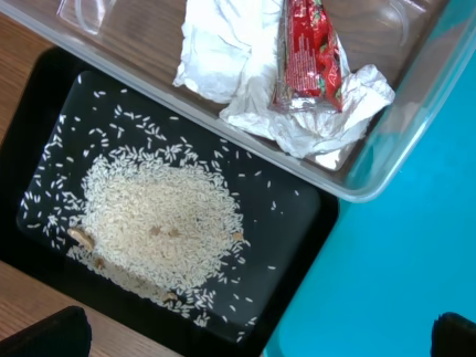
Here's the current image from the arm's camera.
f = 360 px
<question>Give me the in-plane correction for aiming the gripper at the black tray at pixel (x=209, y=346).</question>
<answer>4.9 centimetres to the left, 19.5 centimetres down</answer>
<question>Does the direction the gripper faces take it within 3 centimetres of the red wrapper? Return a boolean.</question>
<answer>False</answer>
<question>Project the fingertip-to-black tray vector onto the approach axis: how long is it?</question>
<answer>16.7 centimetres</answer>
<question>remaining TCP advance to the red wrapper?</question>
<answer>20.4 centimetres</answer>
